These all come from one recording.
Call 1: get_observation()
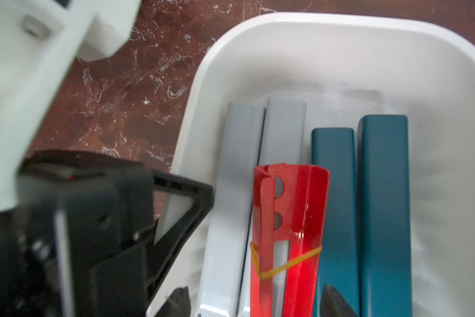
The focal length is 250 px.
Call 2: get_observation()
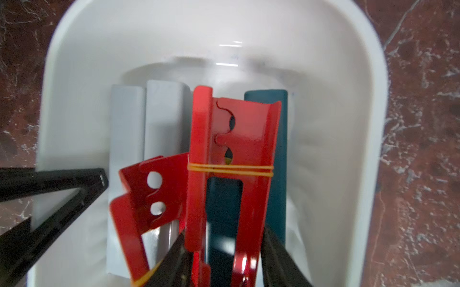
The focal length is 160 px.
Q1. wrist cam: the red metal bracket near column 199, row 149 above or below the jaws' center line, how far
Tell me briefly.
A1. Estimate: 53 mm up.

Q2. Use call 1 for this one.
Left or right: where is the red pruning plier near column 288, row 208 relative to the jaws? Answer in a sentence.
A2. Pretty sure it's right.

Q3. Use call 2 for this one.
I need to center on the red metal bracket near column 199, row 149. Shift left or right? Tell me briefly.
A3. Hmm, left.

